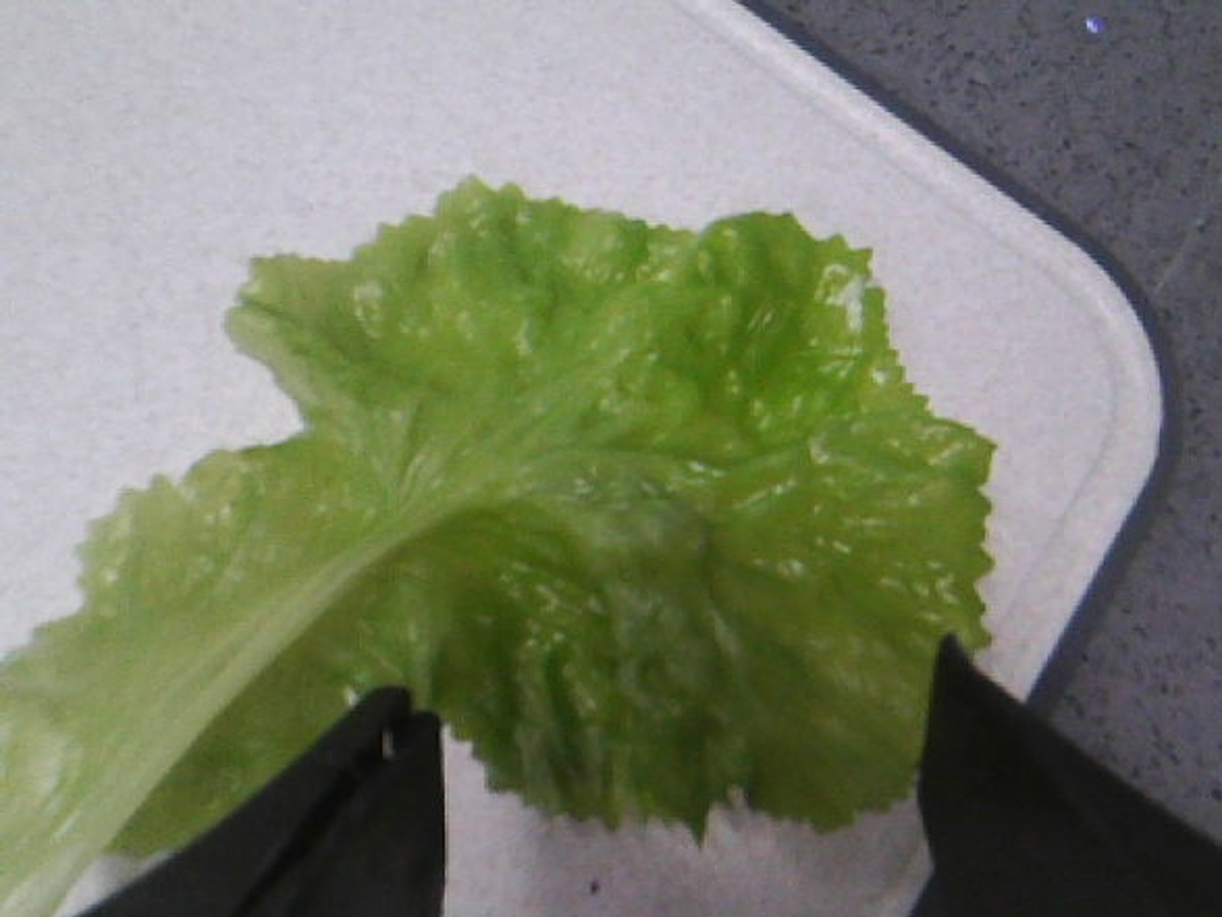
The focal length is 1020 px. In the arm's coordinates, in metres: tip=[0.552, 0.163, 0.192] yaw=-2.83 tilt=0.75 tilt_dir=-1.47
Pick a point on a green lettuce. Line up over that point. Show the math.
Green lettuce: at (620, 489)
Where the gripper would land: (626, 788)
Offset right in the image ~ -0.003 m
Offset up in the image ~ 0.043 m
Image right, in the arm's axes = (cos(yaw), sin(yaw)) = (cos(-2.83), sin(-2.83)) = (-0.952, -0.307)
Image up, in the arm's axes = (-sin(yaw), cos(yaw)) = (0.307, -0.952)
Move = offset right * image right + offset up * image up = -0.003 * (-0.952, -0.307) + 0.043 * (0.307, -0.952) = (0.016, -0.040) m
New position = tip + move = (0.552, 0.163) + (0.016, -0.040) = (0.568, 0.123) m
Distance to move = sqrt(0.016**2 + (-0.040)**2) = 0.043 m
Already lined up (within 0.02 m)? 0.043 >= 0.02, so no
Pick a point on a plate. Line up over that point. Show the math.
Plate: at (188, 140)
Where the gripper would land: (626, 788)
Offset right in the image ~ -0.081 m
Offset up in the image ~ 0.114 m
Image right, in the arm's axes = (cos(yaw), sin(yaw)) = (cos(-2.83), sin(-2.83)) = (-0.952, -0.307)
Image up, in the arm's axes = (-sin(yaw), cos(yaw)) = (0.307, -0.952)
Move = offset right * image right + offset up * image up = -0.081 * (-0.952, -0.307) + 0.114 * (0.307, -0.952) = (0.112, -0.084) m
New position = tip + move = (0.552, 0.163) + (0.112, -0.084) = (0.664, 0.079) m
Distance to move = sqrt(0.112**2 + (-0.084)**2) = 0.140 m
Already lined up (within 0.02 m)? 0.140 >= 0.02, so no
